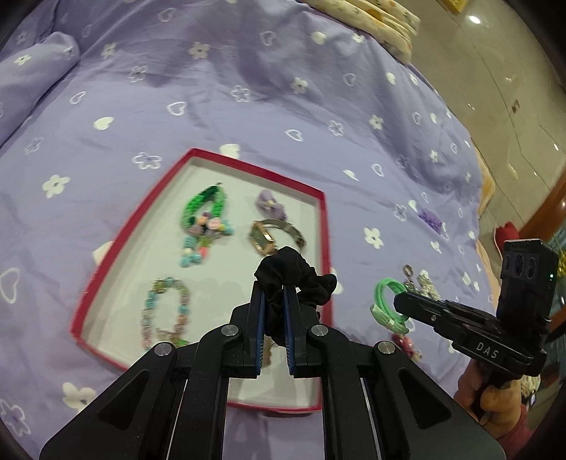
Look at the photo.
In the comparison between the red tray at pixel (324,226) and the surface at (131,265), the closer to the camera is the surface at (131,265).
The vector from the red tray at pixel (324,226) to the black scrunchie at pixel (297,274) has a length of 17.5 centimeters.
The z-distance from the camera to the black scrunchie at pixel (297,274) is 11.6 centimeters.
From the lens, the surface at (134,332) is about 14.3 centimeters away.
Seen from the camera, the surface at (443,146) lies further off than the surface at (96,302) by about 40.2 centimeters.
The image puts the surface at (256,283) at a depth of 11.8 centimeters.
